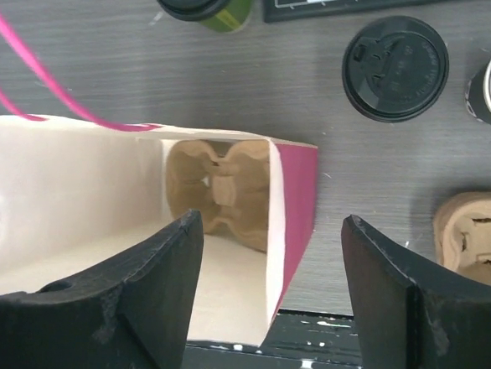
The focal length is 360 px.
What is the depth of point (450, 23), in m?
0.398
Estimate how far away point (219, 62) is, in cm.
45.4
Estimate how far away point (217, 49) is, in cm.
45.3
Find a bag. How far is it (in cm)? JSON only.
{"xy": [69, 186], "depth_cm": 31.1}
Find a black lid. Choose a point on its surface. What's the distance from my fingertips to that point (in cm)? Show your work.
Where the fingertips would meet: at (271, 223), depth ≈ 14.9 cm
Black lid: at (395, 63), depth ≈ 30.5 cm
Ahead = object depth - fingertip depth = 30.5 - 14.9 = 15.6 cm
Right of the fingertips ≈ 10.1 cm
Down from the fingertips ≈ -11.5 cm
Total distance = sqrt(ahead^2 + right^2 + down^2) = sqrt(15.6^2 + 10.1^2 + (-11.5)^2) = 21.9 cm
